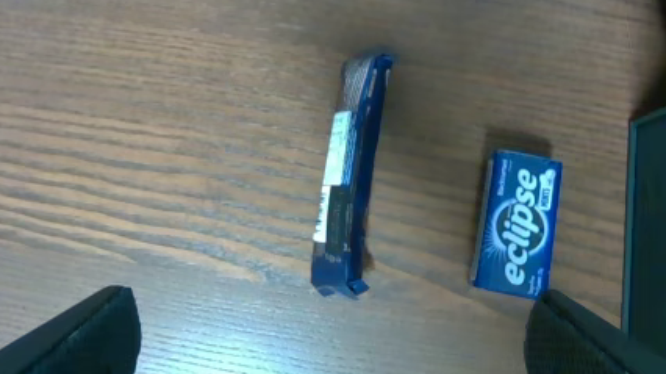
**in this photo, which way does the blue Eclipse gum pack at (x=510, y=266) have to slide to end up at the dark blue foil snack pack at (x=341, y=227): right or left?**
left

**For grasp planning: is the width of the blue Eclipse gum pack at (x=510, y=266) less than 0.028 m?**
no

